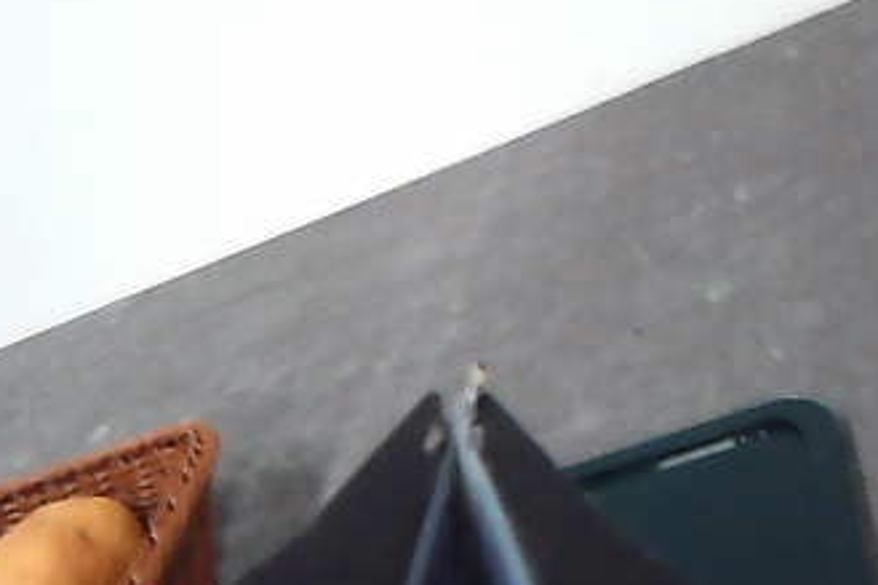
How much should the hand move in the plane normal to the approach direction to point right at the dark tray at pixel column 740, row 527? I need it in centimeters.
9.9 centimeters to the right / 18.6 centimeters down
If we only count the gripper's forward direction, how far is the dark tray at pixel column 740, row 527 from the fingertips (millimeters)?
230 millimeters
